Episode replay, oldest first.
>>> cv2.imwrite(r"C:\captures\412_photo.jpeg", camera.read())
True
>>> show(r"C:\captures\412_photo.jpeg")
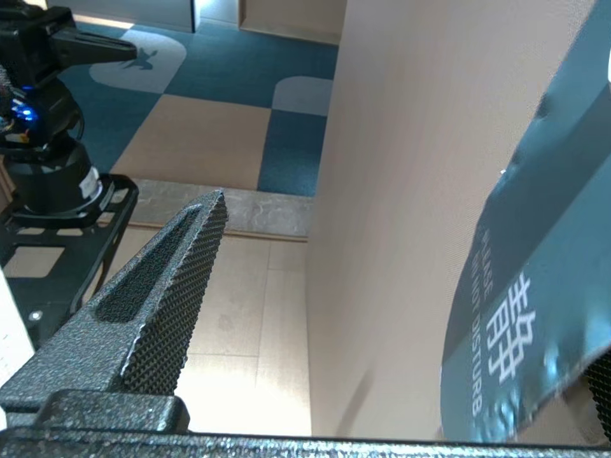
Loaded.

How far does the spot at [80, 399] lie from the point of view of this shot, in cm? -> Approx. 6.1 cm.
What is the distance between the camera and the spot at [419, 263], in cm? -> Approx. 32.6 cm.
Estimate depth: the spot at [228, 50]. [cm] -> Approx. 293.9 cm.
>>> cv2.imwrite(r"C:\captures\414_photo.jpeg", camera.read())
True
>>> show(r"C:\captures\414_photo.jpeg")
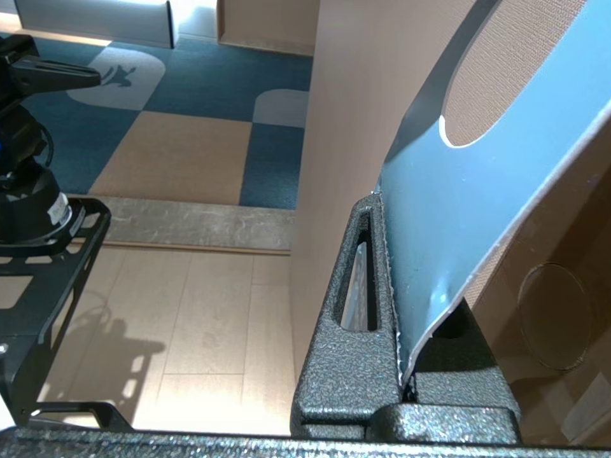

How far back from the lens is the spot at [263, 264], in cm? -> Approx. 142.6 cm.
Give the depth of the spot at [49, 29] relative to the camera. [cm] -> Approx. 295.7 cm.
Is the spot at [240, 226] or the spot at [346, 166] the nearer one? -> The spot at [346, 166].
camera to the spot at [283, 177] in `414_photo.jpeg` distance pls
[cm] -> Approx. 189.5 cm.
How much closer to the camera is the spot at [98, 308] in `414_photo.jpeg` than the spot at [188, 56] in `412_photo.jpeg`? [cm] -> 150.5 cm.
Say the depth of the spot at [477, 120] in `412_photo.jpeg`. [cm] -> Approx. 24.3 cm.
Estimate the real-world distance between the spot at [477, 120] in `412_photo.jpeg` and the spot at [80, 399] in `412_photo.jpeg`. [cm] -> Approx. 24.6 cm.
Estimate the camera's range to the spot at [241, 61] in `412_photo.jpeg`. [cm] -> Approx. 280.8 cm.
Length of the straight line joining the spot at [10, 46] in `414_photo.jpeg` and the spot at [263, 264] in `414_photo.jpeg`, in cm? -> Approx. 104.1 cm.
